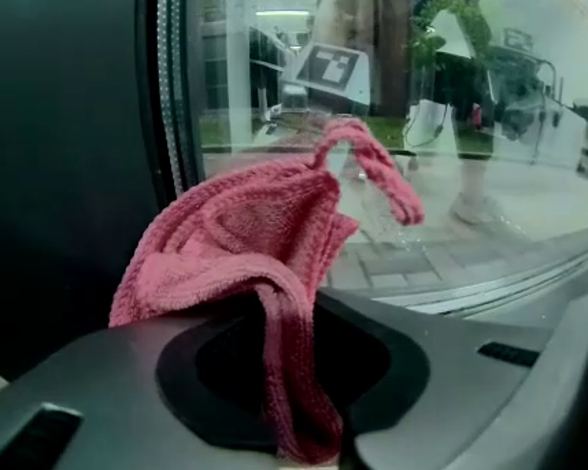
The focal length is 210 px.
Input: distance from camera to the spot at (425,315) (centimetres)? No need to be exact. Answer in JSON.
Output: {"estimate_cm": 6}
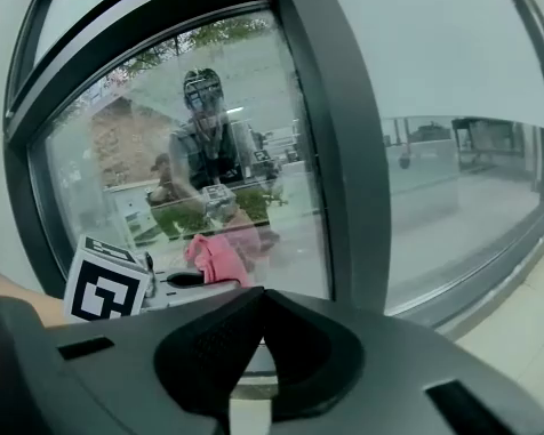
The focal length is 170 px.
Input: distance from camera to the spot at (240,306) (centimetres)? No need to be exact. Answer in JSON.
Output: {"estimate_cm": 8}
